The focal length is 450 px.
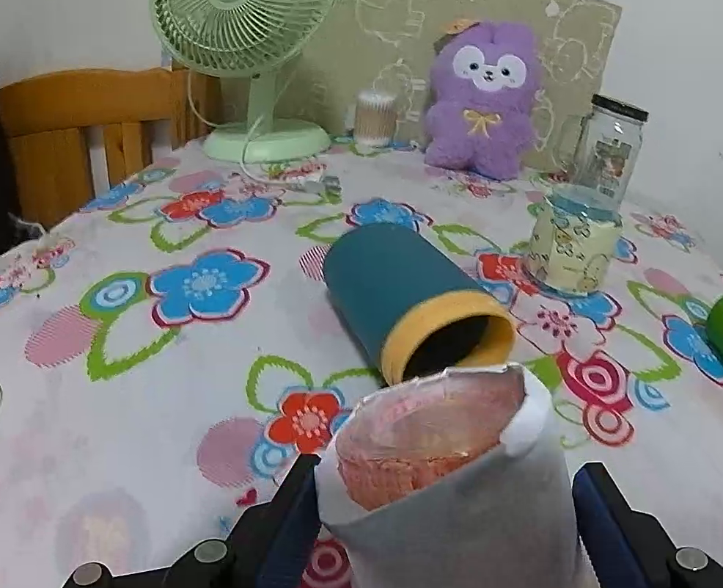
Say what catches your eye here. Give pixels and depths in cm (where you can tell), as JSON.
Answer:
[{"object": "purple plush", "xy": [484, 100], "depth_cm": 50.1}, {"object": "glass jar", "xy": [612, 147]}, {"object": "patterned cup", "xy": [575, 250], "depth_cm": 29.3}, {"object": "flowered tablecloth", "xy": [114, 423], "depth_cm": 19.4}, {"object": "green fan", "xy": [246, 12], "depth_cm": 39.7}]

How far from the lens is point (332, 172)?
0.504 metres

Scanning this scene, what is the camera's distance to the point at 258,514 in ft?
0.294

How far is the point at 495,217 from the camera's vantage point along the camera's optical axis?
0.431 meters

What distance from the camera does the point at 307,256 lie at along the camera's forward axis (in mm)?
336

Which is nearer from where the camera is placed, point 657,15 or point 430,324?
point 430,324

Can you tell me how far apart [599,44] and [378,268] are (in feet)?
1.786

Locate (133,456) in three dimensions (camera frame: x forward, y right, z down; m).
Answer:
(0.180, -0.108, 0.069)

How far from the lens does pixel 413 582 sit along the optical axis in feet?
0.262

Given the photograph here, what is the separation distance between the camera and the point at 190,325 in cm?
26.1

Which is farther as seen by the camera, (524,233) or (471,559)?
(524,233)

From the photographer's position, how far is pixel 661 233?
47.2 centimetres

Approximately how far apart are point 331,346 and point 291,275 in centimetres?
7.9

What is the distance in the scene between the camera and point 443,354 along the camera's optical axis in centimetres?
23.9

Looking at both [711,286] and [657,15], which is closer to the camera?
[711,286]

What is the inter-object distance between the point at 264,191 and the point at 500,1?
41.5cm

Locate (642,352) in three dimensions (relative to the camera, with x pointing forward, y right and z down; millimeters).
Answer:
(261, 189, 37)

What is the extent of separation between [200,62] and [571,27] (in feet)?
1.580
